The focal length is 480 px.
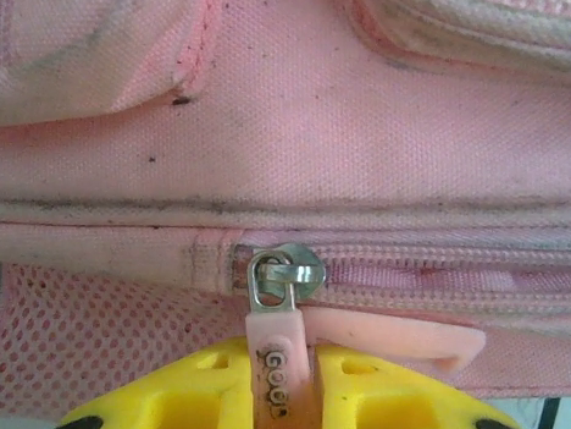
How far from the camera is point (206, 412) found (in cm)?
7.2

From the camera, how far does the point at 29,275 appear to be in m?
0.115

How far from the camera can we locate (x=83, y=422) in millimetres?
64

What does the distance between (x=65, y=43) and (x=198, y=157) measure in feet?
0.092

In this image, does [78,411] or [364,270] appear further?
[364,270]

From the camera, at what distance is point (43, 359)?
0.376ft

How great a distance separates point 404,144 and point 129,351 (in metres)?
0.073

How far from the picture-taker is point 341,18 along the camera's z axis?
0.269ft

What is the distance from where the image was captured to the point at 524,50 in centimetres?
7.2

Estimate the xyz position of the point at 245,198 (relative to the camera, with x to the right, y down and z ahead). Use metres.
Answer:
(-0.007, -0.003, 0.085)

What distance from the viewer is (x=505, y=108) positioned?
83 mm

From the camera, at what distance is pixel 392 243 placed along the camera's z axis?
0.085 metres

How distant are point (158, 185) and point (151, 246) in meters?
0.012

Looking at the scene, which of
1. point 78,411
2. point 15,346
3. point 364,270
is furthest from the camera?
point 15,346

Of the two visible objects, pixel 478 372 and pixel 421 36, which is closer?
pixel 421 36

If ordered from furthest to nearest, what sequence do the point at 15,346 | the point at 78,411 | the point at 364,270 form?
the point at 15,346 → the point at 364,270 → the point at 78,411

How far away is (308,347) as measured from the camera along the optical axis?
9.0 centimetres

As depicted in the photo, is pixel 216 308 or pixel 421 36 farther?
pixel 216 308

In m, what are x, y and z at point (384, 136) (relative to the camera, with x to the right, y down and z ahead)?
(0.017, -0.014, 0.084)

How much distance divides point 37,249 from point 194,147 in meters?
0.042

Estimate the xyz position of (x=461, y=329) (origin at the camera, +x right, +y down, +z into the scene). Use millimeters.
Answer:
(31, 20, 87)

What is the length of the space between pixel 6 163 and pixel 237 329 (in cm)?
5.6

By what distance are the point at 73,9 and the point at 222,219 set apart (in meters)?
0.042
